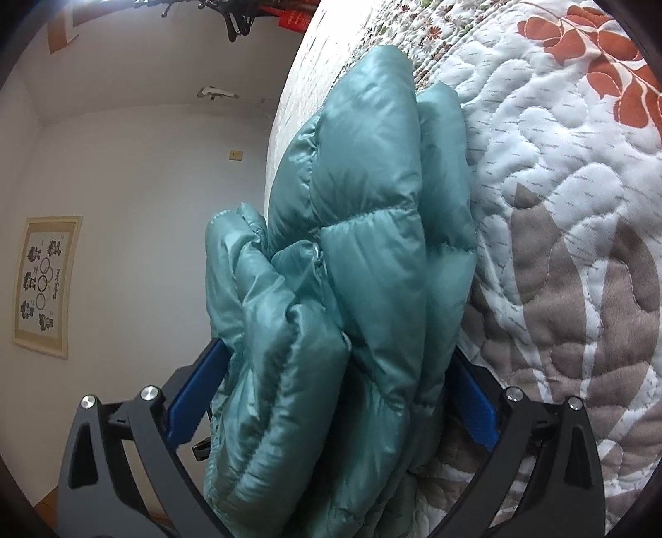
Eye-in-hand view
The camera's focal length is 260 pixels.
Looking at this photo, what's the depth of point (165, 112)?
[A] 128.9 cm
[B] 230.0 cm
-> A
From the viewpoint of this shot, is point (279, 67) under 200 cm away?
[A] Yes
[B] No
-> A
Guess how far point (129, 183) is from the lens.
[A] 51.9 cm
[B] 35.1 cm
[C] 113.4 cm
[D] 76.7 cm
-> C
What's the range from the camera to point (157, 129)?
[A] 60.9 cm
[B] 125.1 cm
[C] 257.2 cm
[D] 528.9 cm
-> B
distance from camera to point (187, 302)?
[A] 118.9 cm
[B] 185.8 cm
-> A
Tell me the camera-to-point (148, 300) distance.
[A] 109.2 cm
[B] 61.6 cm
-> A
